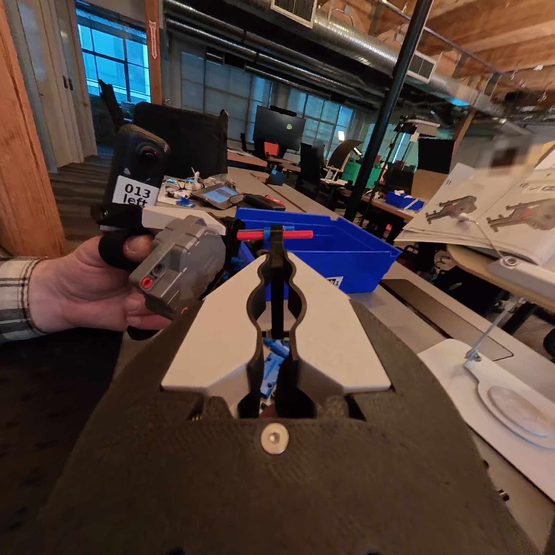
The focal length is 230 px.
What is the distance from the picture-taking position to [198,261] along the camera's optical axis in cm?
12.0

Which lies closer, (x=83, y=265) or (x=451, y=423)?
(x=451, y=423)

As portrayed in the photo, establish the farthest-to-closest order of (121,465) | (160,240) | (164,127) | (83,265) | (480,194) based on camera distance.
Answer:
1. (164,127)
2. (480,194)
3. (83,265)
4. (160,240)
5. (121,465)

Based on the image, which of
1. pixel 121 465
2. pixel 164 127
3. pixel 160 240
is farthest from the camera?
pixel 164 127

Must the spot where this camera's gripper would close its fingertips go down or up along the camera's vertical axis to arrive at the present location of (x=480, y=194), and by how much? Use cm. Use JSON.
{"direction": "up", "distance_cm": 9.9}

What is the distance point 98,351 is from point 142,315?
3.29 inches

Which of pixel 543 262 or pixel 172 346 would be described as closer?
pixel 172 346

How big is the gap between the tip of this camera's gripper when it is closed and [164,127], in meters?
1.04

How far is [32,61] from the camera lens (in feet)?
9.30

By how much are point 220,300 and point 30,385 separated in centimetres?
22.8

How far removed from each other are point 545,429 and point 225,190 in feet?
2.82

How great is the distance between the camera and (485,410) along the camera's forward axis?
11.49 inches

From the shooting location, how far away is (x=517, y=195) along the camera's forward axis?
28.1 centimetres

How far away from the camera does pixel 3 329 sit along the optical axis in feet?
0.67

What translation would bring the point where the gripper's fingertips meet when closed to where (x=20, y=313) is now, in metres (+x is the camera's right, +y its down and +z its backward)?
(-0.226, 0.046, -0.052)

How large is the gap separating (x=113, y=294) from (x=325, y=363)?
223 millimetres

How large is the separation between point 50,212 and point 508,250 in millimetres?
818

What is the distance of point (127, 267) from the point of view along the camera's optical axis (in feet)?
0.58

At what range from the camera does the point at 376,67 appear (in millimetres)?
4519

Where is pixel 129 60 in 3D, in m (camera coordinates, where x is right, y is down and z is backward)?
(-2.990, -4.384, -4.699)

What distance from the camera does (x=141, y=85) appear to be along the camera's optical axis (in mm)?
4943

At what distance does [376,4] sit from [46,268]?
6417mm

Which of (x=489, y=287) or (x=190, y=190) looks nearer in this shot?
(x=190, y=190)

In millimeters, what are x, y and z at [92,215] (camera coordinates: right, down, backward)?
(-148, -50, -187)

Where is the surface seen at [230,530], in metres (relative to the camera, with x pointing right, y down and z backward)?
(-0.008, 0.041, -0.038)

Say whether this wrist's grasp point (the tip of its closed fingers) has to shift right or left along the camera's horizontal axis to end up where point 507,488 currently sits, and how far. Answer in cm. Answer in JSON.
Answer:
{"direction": "right", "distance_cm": 21.9}

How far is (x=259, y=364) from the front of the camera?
0.07 metres
